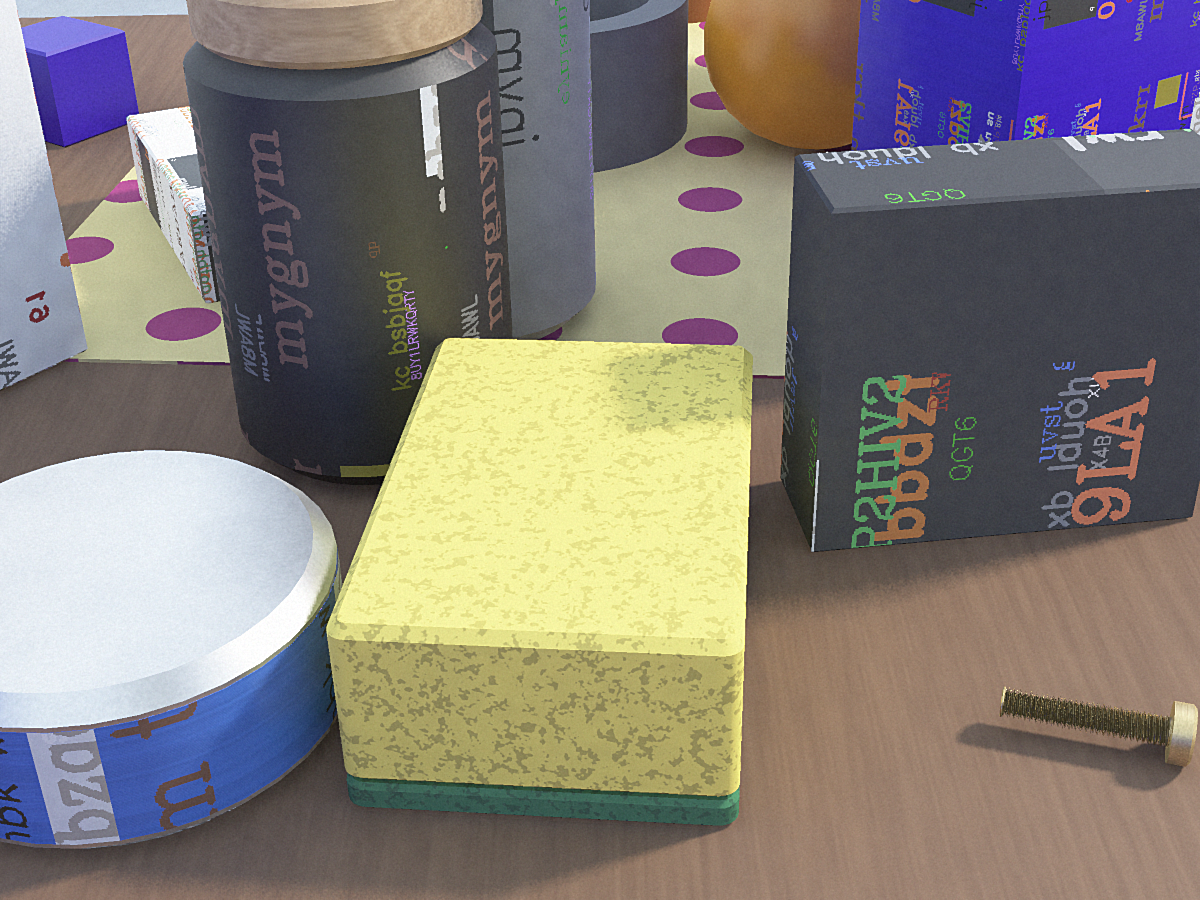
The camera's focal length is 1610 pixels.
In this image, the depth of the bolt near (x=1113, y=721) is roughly 29.4 cm.
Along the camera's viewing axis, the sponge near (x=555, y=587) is 27.6 cm out.
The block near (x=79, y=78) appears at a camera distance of 57.7 cm.
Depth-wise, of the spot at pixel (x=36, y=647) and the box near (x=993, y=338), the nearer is the spot at pixel (x=36, y=647).
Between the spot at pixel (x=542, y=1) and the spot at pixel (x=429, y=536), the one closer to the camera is the spot at pixel (x=429, y=536).
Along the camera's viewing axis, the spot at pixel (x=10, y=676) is 26.7 cm out.
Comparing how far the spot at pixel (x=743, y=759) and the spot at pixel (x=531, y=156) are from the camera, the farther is the spot at pixel (x=531, y=156).
